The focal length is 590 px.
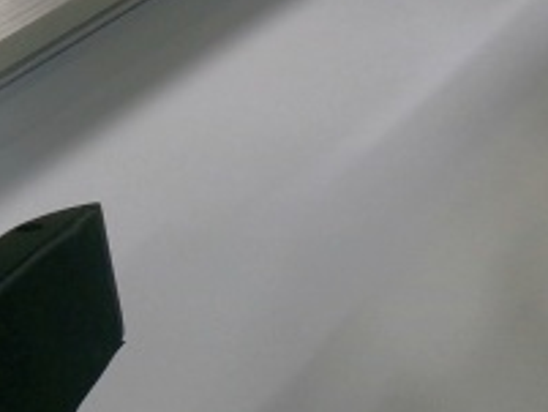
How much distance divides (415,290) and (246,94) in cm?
9.0

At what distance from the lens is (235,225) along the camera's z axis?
169 millimetres

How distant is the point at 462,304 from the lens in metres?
0.144

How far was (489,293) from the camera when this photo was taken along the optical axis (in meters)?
0.144

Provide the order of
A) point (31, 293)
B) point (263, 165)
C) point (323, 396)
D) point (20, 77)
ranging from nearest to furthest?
1. point (31, 293)
2. point (323, 396)
3. point (263, 165)
4. point (20, 77)

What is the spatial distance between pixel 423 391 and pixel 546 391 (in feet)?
0.093

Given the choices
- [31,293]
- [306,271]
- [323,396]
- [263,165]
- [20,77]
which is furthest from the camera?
[20,77]

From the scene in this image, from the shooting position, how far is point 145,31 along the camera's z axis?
22.7 cm

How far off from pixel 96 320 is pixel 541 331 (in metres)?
0.102

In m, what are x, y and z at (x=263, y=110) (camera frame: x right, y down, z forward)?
(-0.003, -0.030, 0.195)

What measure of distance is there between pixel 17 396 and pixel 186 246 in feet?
0.307

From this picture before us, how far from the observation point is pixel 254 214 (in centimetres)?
17.0

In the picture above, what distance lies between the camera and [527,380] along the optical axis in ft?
0.424

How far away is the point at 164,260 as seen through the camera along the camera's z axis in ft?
0.543

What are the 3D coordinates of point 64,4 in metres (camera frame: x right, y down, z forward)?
(-0.070, -0.068, 0.217)

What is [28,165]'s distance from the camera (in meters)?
0.195

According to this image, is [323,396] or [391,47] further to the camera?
[391,47]

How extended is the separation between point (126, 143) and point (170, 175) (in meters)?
0.021

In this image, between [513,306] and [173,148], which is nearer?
[513,306]

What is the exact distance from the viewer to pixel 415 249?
155 mm

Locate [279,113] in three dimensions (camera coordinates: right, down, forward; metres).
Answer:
(0.002, -0.029, 0.193)

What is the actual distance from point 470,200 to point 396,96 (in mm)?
46

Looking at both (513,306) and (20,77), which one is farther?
(20,77)
